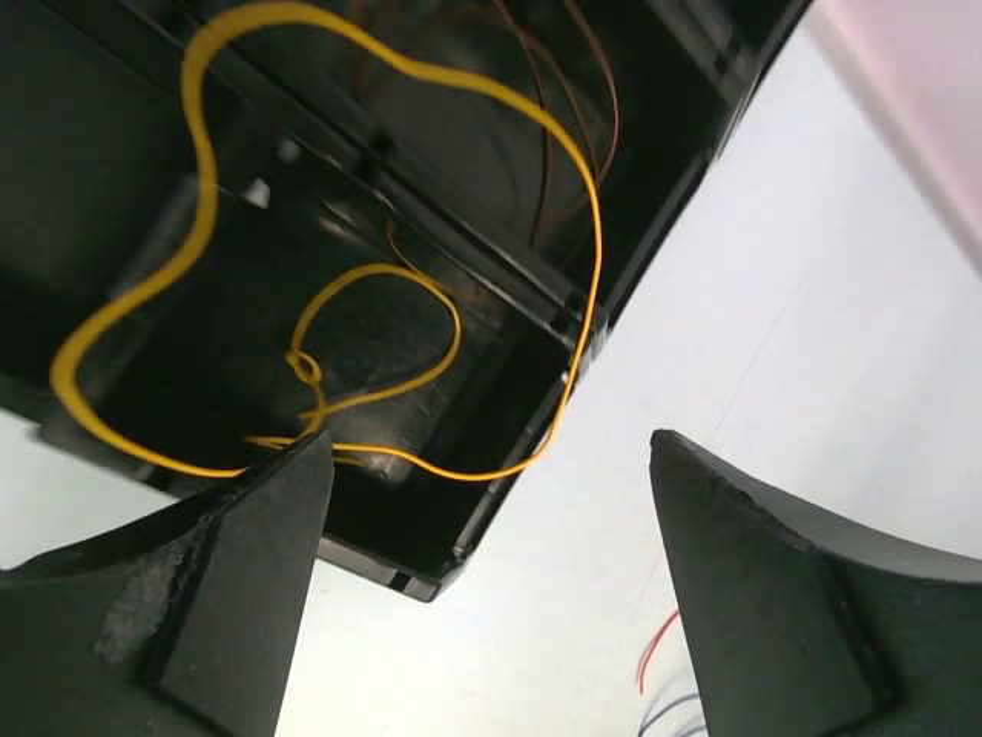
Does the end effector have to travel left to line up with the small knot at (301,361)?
yep
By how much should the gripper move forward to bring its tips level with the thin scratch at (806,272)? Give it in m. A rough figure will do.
0.21 meters
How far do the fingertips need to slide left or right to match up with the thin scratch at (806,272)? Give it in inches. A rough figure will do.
right by 8 inches
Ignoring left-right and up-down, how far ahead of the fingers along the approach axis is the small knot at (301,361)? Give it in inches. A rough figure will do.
4 inches
